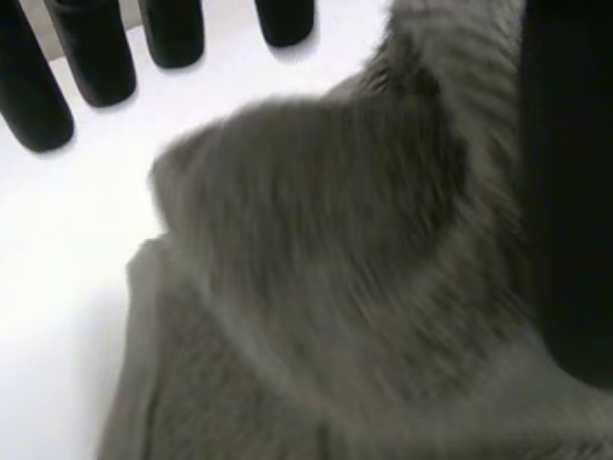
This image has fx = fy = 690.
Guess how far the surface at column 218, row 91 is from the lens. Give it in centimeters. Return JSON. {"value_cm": 47}
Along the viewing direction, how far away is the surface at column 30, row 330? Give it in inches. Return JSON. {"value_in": 12}
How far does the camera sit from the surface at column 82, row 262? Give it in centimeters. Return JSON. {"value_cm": 33}
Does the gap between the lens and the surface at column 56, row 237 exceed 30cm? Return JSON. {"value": true}
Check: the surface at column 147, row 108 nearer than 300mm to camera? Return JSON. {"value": false}
